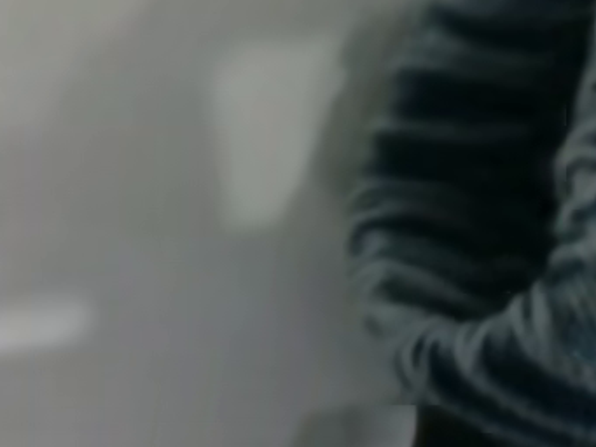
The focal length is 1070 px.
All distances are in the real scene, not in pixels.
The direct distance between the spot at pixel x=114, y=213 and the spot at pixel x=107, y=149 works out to 6 mm.
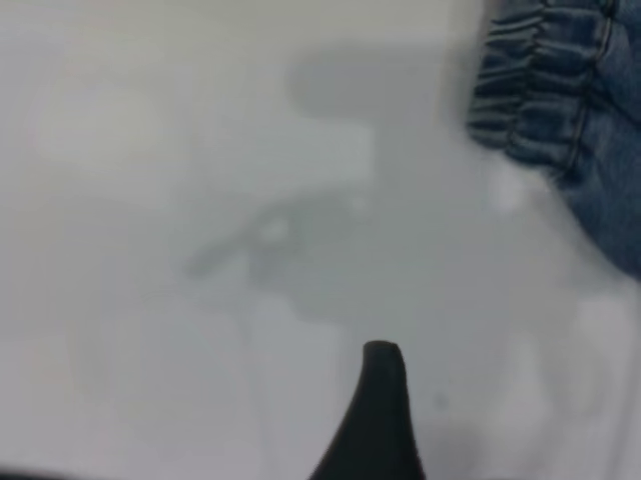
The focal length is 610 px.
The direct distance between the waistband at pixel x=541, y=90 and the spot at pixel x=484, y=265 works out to 70 mm.
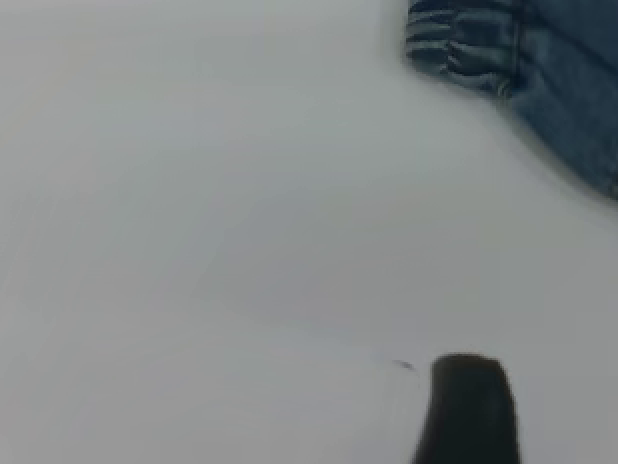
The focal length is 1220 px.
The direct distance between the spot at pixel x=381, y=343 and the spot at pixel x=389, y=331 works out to 5 mm.
